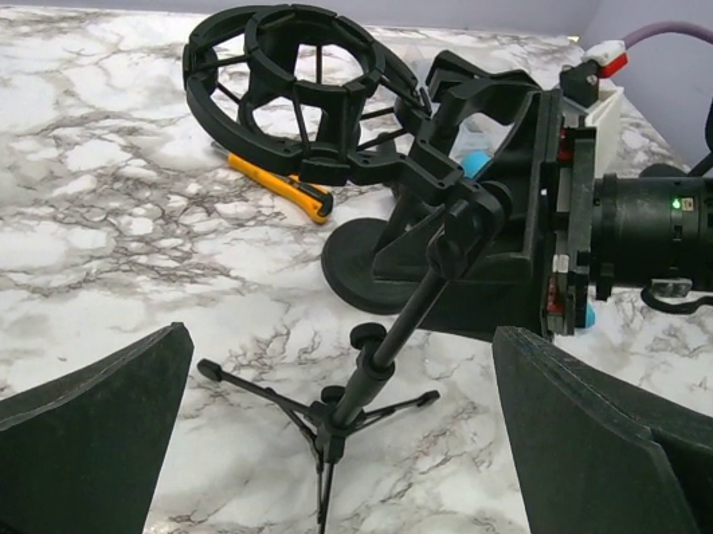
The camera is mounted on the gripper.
Estimate depth: the spot at pixel (69,183).
Answer: 0.491 m, roughly.
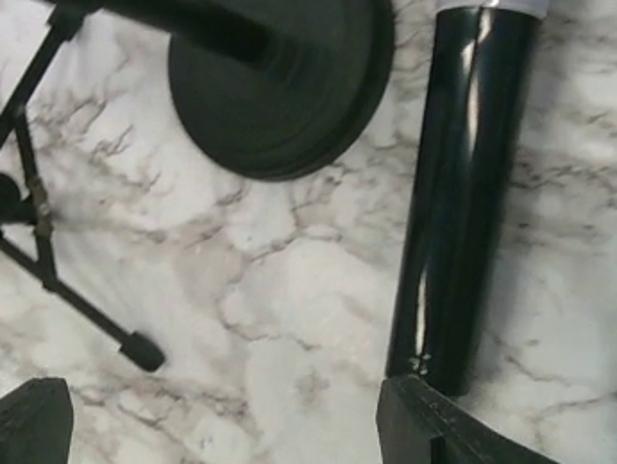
Estimate depth: the spot at pixel (186,411).
Answer: 0.341 m, roughly.
